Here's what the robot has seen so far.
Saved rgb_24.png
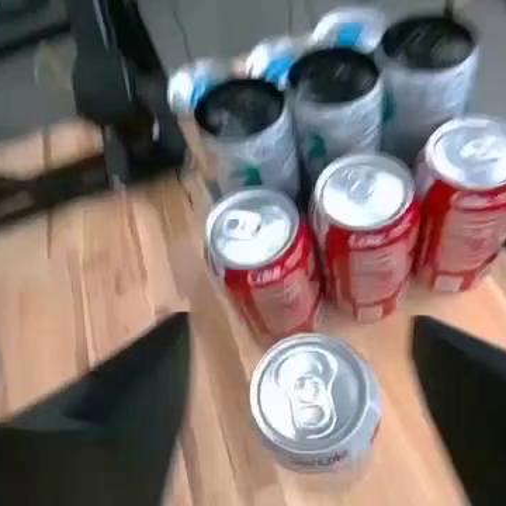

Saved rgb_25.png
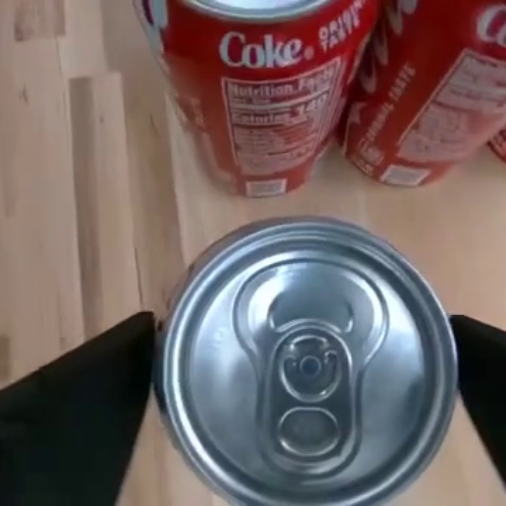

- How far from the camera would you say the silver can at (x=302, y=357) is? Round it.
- 9 centimetres
